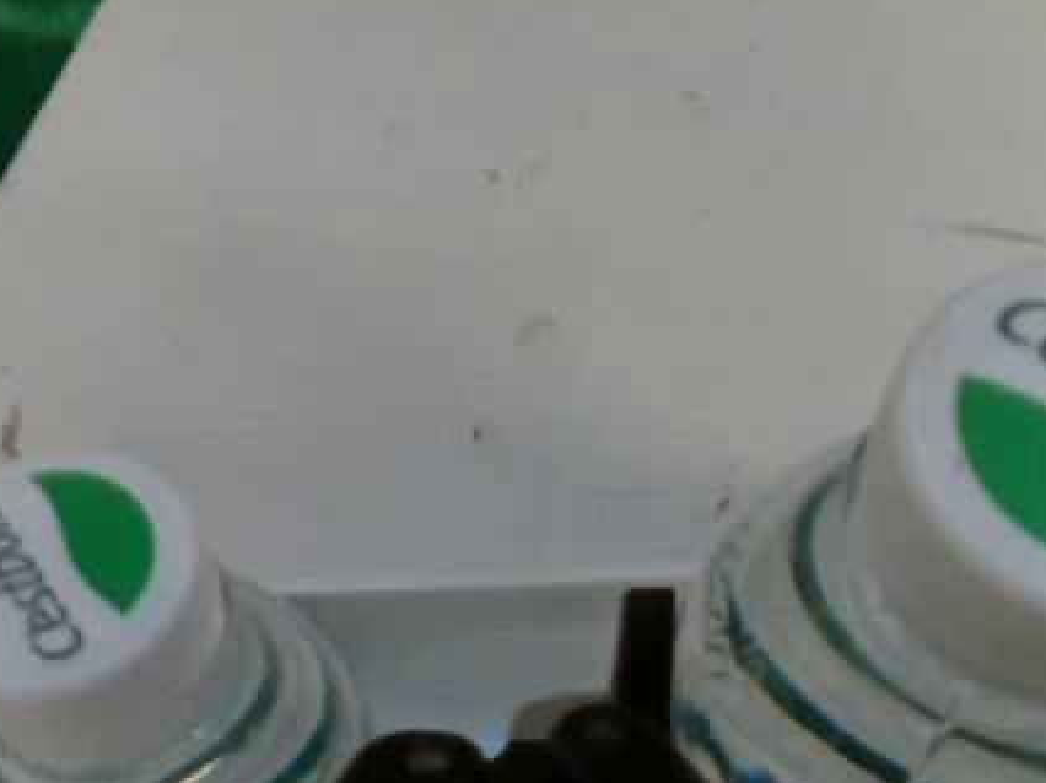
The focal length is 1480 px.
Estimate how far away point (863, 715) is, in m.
0.133
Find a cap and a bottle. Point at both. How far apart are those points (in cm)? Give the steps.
Cap: pixel (69, 619), depth ≈ 16.0 cm
Bottle: pixel (158, 713), depth ≈ 17.0 cm
Offset across the image ≈ 1.4 cm
Depth offset = 17.0 - 16.0 = 1.0 cm
Distance = sqrt(offset across the image^2 + depth offset^2) = sqrt(1.4^2 + 1.0^2) = 1.7 cm
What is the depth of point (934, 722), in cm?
12.9
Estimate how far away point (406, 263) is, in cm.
43.4
